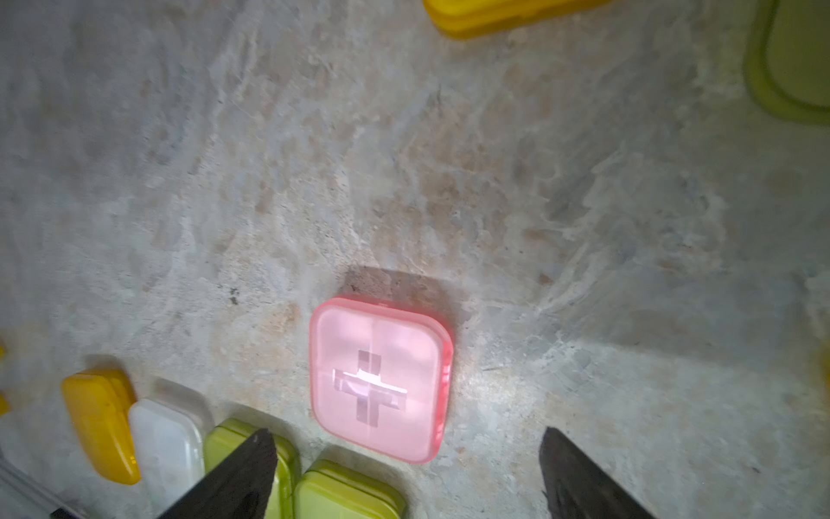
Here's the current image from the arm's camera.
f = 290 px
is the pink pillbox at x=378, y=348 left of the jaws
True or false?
true
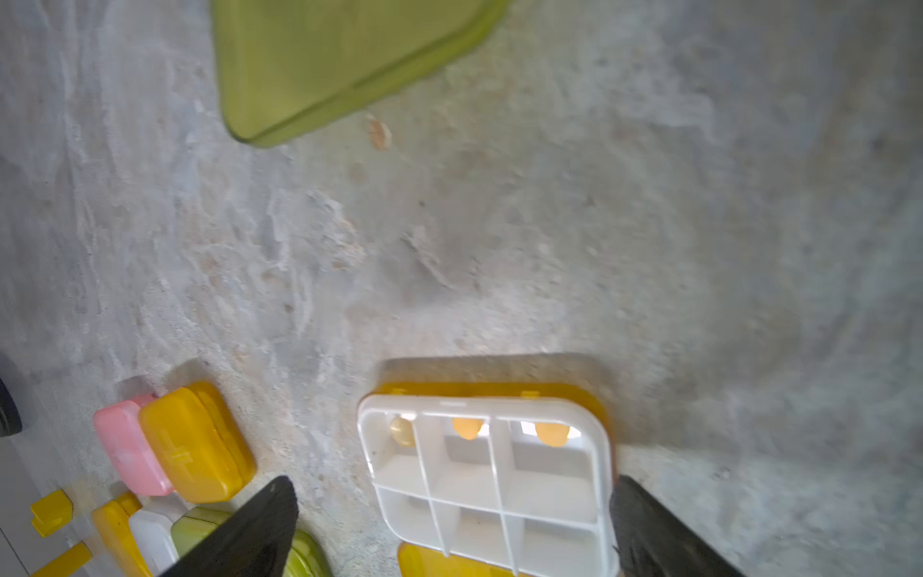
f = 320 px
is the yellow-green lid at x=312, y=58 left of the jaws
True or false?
true
